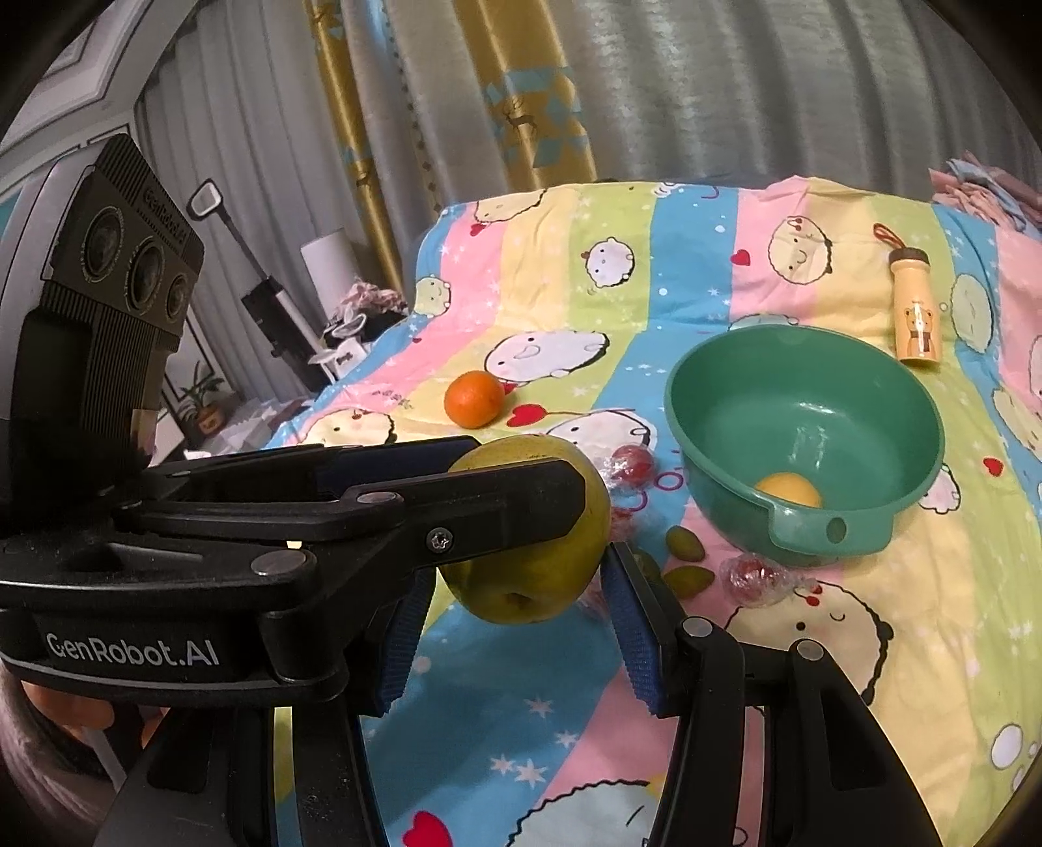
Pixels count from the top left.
the yellow fruit @ (787, 487) is the destination; in depth from the camera, the green basin @ (761, 401) goes closer
Moving the green basin @ (761, 401) over to the orange @ (475, 395) requires a horizontal shift in the frame to the left.
From the camera's view, relative to the yellow fruit @ (787, 487), the orange @ (475, 395) is on the left.
the depth move for the yellow fruit @ (787, 487) to reach the orange @ (475, 395), relative to the camera, is farther
